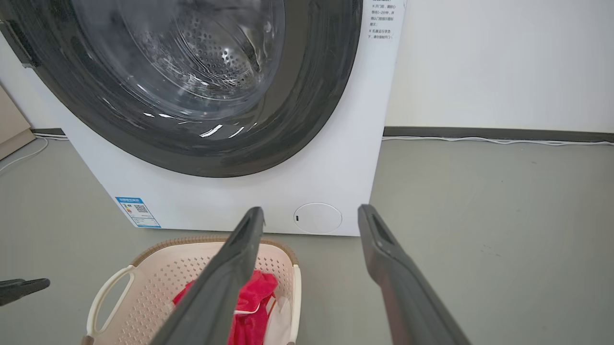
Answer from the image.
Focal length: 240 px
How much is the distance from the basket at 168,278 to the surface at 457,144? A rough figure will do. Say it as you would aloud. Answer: One hundred two centimetres.
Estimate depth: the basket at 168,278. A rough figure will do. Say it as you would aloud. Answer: Forty-eight centimetres.
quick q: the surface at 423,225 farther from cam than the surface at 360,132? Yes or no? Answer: Yes.
